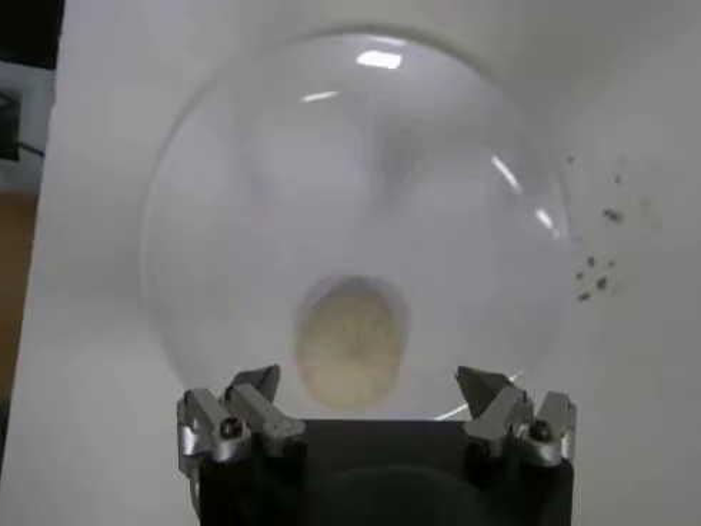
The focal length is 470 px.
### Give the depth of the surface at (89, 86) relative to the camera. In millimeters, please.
343

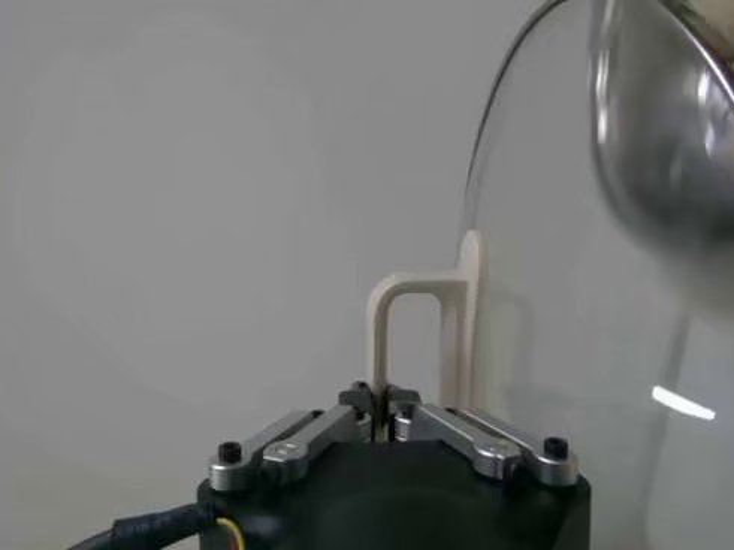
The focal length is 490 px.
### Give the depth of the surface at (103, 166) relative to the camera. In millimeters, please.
579

